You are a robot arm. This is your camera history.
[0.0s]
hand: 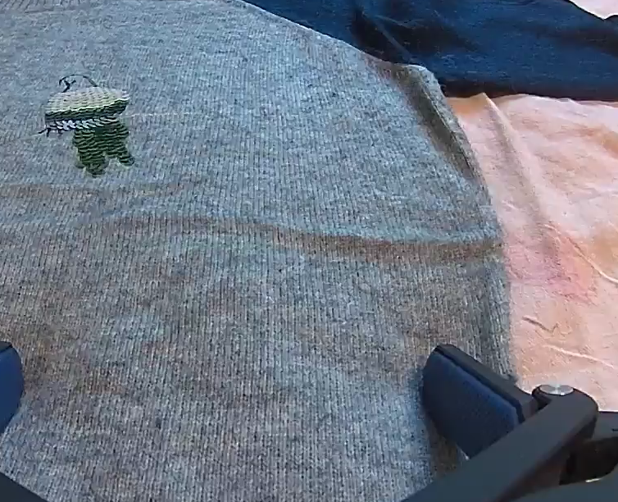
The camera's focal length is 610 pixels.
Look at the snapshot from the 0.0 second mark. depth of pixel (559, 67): 28.4 centimeters
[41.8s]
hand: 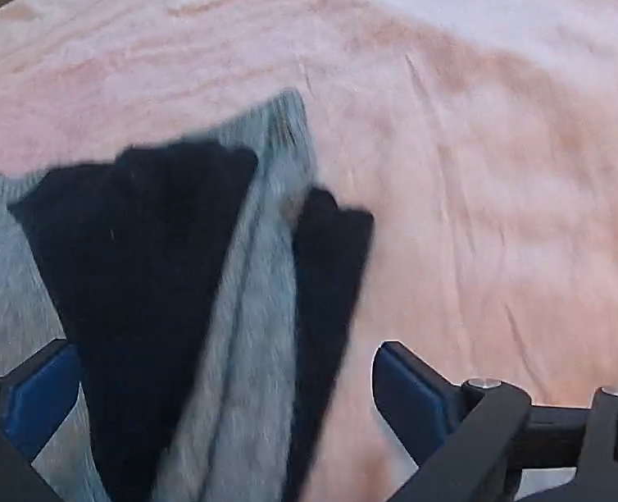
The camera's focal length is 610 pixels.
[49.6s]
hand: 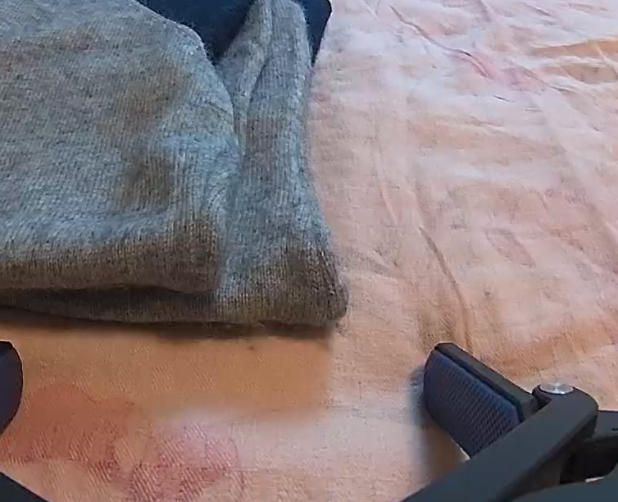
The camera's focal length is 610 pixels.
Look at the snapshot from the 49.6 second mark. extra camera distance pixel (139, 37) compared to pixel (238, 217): 5.1 centimeters
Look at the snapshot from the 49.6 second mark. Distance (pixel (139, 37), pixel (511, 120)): 15.3 centimeters
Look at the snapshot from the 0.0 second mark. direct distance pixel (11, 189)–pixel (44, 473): 10.4 centimeters
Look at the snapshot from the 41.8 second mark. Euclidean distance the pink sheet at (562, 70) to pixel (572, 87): 1.1 centimeters
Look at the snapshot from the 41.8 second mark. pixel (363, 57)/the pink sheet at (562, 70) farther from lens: Pixel (363, 57)
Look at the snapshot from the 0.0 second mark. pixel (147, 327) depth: 14.7 centimeters
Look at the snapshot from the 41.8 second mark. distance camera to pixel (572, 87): 20.6 centimeters
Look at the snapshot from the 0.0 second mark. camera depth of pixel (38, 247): 16.3 centimeters
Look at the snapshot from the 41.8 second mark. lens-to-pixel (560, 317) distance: 16.3 centimeters
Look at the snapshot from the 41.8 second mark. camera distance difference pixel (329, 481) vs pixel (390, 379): 3.9 centimeters
